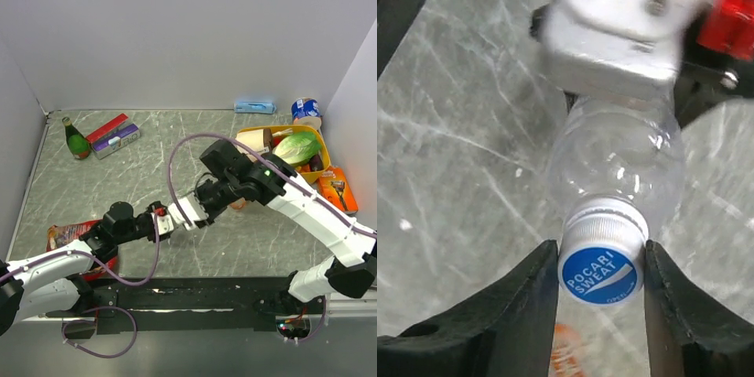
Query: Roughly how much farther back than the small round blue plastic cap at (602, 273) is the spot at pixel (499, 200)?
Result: 0.265 meters
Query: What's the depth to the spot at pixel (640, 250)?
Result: 0.142 meters
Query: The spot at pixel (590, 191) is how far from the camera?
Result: 0.166 meters
